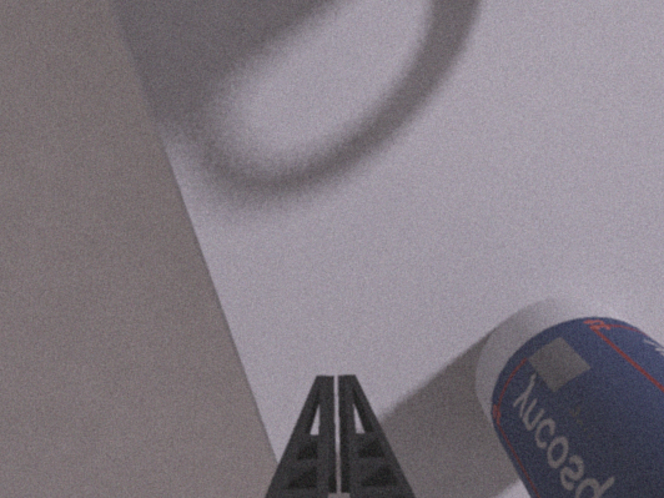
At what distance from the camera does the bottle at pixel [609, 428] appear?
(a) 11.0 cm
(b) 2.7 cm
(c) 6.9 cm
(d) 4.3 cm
(a) 11.0 cm
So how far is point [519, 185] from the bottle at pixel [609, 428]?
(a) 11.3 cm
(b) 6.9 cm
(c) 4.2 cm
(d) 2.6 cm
(b) 6.9 cm
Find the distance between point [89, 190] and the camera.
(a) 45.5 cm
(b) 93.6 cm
(b) 93.6 cm
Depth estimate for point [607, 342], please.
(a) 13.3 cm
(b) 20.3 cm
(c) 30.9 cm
(a) 13.3 cm
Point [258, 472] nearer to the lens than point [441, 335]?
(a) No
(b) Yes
(a) No
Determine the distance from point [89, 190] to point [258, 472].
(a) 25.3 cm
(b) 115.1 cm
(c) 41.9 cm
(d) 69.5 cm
(d) 69.5 cm
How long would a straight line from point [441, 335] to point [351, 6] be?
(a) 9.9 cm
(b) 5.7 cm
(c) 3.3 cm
(a) 9.9 cm
